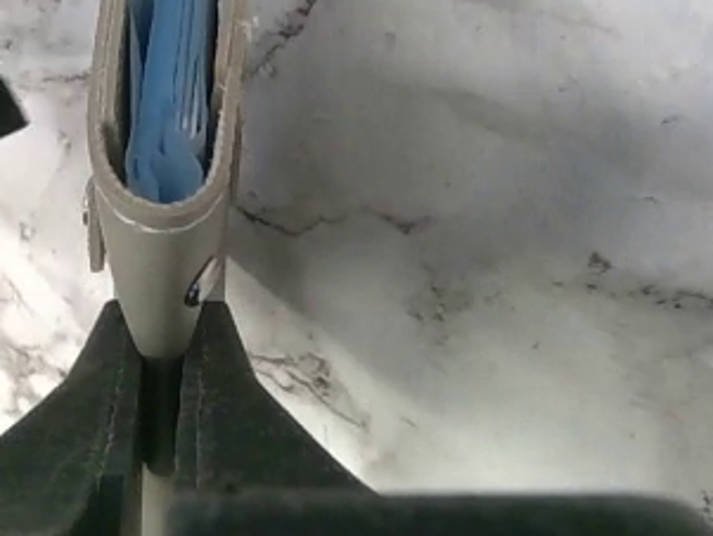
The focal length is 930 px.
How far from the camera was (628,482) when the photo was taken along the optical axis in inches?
6.79

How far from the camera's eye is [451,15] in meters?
0.163

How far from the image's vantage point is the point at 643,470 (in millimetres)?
170

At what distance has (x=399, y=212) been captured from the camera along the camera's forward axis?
185mm

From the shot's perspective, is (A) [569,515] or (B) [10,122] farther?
(B) [10,122]

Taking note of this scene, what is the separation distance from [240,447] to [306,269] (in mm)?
120

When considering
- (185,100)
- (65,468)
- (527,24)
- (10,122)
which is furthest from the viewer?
(10,122)

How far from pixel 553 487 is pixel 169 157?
0.104 meters

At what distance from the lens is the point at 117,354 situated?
0.116 meters

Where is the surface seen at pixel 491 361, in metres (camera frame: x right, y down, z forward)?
(0.025, 0.017, 0.183)

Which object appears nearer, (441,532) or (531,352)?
(441,532)

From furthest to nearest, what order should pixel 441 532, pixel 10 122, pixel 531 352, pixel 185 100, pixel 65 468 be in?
pixel 10 122 > pixel 531 352 > pixel 185 100 > pixel 65 468 > pixel 441 532

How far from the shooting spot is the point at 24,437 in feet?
0.292

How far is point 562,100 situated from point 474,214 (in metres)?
0.028

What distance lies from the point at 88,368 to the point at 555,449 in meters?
0.100

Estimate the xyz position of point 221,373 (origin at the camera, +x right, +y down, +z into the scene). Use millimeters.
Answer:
(-16, 12, 110)

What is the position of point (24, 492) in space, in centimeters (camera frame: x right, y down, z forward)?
(-2.7, 1.9, 7.5)

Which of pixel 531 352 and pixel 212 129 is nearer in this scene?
pixel 212 129

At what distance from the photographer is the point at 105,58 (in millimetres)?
120

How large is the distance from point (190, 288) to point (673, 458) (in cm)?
9.1

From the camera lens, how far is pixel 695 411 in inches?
6.30

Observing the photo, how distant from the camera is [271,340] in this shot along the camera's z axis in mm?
224

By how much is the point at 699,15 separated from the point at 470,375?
0.080 m
